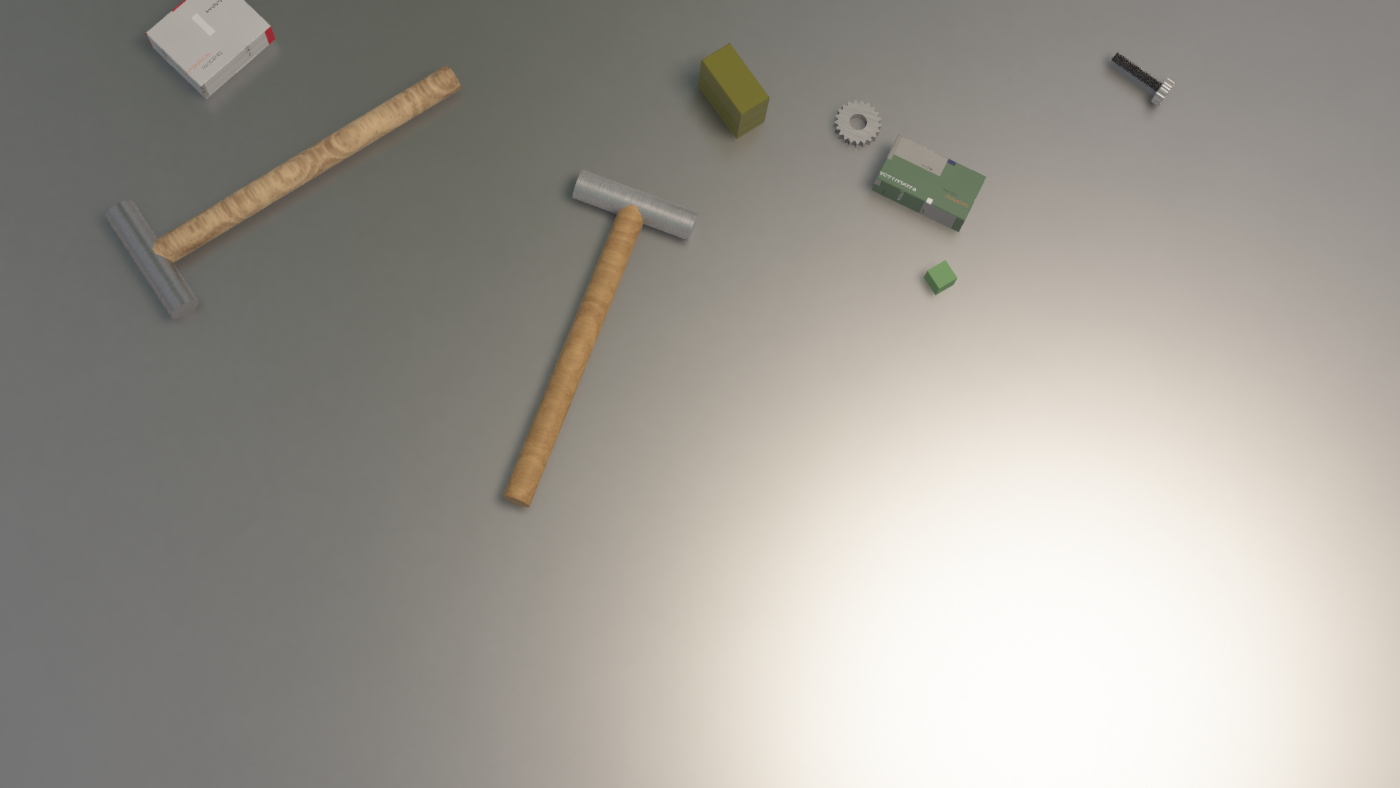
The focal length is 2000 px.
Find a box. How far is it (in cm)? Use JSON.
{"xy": [733, 90], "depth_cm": 176.7}
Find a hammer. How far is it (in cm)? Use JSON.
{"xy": [263, 192], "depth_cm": 175.4}
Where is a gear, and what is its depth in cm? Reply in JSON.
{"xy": [861, 114], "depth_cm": 181.9}
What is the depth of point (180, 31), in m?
1.783
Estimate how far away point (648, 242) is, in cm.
178.7
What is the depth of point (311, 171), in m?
1.765
